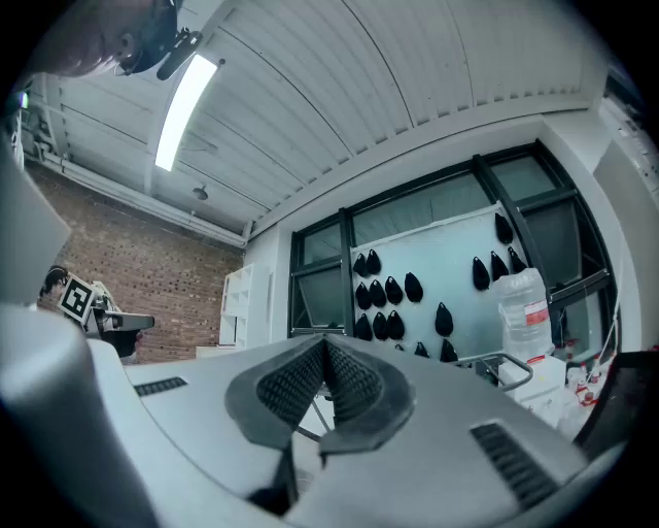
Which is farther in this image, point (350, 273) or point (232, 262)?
point (232, 262)

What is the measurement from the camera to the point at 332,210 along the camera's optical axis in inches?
81.79

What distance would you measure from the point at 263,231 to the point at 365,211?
181.6 cm

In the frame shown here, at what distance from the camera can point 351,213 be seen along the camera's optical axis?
80.41 inches

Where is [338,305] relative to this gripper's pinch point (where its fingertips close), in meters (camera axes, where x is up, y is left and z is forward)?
(-0.539, -0.167, 1.802)

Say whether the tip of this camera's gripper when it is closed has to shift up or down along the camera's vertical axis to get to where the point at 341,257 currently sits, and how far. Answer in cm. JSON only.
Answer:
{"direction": "up", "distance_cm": 7.0}

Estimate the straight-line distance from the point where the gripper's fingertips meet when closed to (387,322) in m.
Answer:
1.437

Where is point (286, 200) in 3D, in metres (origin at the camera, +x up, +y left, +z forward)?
(0.884, 0.588, 2.251)

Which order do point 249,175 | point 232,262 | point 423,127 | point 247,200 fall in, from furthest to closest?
1. point 232,262
2. point 247,200
3. point 249,175
4. point 423,127

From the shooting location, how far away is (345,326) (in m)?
1.501

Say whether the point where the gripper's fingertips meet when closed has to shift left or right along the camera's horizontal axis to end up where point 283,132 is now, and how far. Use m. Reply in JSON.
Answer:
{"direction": "left", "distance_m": 0.421}

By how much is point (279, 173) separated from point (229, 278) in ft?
5.875

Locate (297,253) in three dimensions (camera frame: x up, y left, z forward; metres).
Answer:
(0.090, 0.456, 2.465)

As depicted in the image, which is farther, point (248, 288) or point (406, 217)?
point (248, 288)

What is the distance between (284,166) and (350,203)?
37.41 inches

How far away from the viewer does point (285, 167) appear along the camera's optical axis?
172.9 centimetres

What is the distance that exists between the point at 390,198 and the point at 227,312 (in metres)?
2.763

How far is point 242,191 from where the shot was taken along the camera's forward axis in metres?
2.019

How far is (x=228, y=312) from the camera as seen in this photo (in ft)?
6.652

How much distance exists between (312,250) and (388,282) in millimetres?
1330

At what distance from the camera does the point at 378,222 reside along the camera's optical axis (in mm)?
1828

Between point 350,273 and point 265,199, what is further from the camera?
point 265,199

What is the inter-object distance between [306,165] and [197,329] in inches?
112.15

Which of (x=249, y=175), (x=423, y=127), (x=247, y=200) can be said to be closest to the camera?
(x=423, y=127)

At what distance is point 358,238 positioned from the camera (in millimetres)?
1949

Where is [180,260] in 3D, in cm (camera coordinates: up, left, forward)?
(-2.6, 228.9, 194.0)

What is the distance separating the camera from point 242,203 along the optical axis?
2251 millimetres
